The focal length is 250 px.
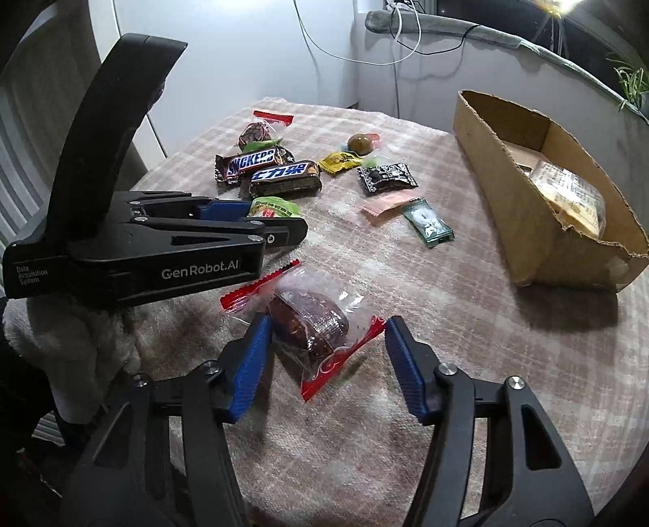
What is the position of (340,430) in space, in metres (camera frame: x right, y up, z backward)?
(0.007, -0.085, -0.100)

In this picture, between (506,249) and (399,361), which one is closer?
(399,361)

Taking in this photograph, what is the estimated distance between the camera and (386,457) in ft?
0.289

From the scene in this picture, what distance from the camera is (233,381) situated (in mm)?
67

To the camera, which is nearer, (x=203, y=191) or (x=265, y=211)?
(x=265, y=211)

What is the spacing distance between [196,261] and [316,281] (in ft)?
0.204

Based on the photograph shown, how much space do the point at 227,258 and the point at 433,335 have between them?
11.2 cm

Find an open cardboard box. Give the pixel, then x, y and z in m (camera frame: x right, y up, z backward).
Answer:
[507,194], at (0.129, 0.044, -0.141)

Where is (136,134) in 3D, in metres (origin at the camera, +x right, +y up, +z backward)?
(-0.277, 0.177, -0.254)

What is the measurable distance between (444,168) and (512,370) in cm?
19.6

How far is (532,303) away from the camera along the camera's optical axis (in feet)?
0.418

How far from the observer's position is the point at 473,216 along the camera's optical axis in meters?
0.180

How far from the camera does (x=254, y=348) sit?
8.6cm

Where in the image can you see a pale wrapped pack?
[572, 194]

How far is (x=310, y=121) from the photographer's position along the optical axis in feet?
1.018

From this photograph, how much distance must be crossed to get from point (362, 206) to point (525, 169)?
221mm

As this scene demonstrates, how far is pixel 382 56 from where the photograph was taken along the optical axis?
53.2 centimetres

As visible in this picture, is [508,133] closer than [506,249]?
No

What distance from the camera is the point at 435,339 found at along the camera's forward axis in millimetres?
124
